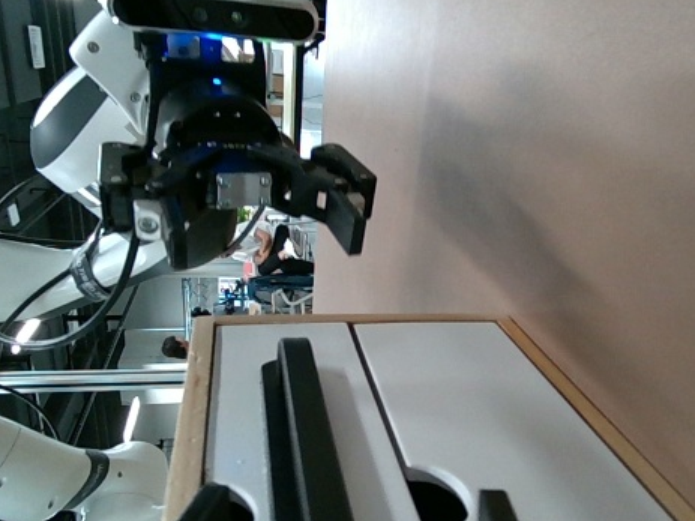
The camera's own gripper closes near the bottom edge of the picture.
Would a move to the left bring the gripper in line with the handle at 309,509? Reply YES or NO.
YES
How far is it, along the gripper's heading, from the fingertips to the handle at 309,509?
0.7cm
